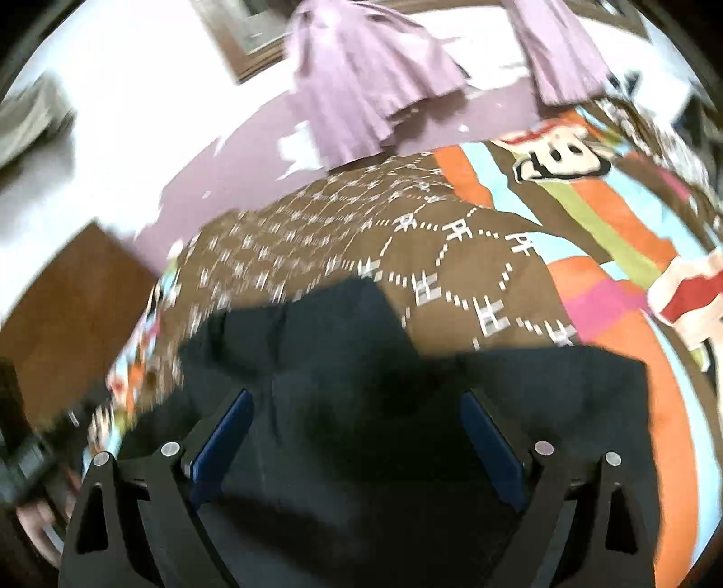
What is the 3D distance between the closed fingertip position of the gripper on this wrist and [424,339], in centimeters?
11.5

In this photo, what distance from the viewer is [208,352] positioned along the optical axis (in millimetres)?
229

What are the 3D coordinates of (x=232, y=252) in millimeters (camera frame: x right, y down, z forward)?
(-285, -140, 582)

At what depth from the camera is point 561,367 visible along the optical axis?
4.61 inches

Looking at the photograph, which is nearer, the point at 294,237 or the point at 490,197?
the point at 490,197

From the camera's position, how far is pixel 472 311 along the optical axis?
0.217 m

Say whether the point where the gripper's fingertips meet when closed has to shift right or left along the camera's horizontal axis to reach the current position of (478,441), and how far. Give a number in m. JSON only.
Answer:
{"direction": "right", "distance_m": 0.044}

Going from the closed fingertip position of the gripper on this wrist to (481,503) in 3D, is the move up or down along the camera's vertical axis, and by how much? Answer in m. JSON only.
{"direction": "down", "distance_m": 0.056}

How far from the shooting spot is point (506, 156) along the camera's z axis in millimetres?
486

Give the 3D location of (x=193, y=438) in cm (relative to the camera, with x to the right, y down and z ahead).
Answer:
(-5.3, 4.0, 7.1)

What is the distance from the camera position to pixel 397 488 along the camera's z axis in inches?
5.07

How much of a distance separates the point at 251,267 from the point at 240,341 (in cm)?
31.6

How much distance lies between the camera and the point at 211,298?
466 millimetres

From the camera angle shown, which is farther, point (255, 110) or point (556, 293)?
point (255, 110)

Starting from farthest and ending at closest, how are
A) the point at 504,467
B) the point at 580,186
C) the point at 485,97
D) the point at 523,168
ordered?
the point at 485,97 → the point at 523,168 → the point at 580,186 → the point at 504,467

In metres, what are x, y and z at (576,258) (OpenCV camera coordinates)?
(0.193, -0.048, 0.185)

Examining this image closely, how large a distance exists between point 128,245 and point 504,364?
138.5 centimetres

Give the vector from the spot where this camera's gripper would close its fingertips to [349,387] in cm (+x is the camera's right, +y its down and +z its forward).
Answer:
(-0.7, 1.4, 5.3)

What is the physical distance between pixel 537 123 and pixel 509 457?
928mm

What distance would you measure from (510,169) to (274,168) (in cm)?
69.1

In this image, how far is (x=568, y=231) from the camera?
311 millimetres

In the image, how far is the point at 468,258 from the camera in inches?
9.24

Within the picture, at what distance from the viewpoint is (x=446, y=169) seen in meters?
0.507

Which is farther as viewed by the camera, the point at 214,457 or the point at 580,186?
the point at 580,186

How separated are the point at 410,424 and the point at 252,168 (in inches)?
35.63

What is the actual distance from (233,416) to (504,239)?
250mm

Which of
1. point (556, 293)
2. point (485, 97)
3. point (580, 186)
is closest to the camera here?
point (556, 293)
